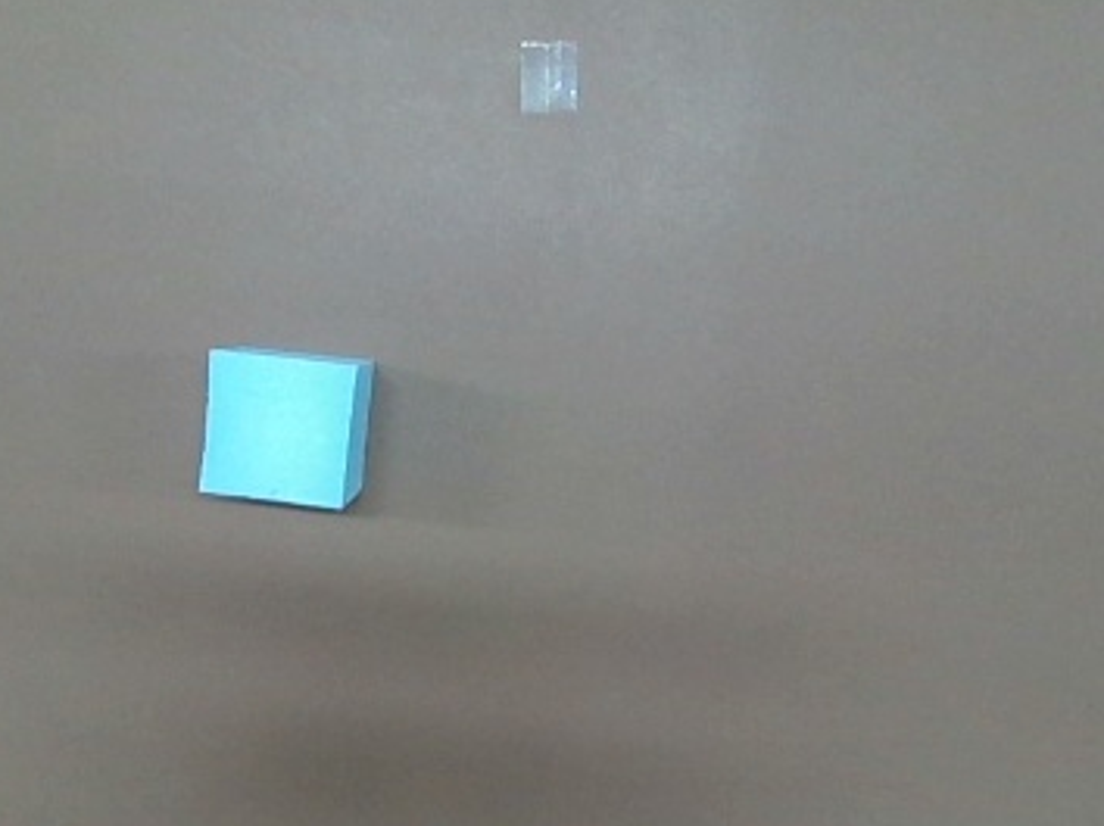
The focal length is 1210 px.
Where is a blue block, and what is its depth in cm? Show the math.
Position in the image: (288, 416)
Edge pixels: (206, 420), (365, 436)
Size in the image = sqrt((365 - 206)**2 + (436 - 420)**2) = 160 px
True size ~ 6.8 cm
Depth = focal length * true size / size in the image = 1210 * 6.8 / 160 = 51.4 cm
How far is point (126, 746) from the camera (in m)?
0.583
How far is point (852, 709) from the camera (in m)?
0.571
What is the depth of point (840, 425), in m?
0.548
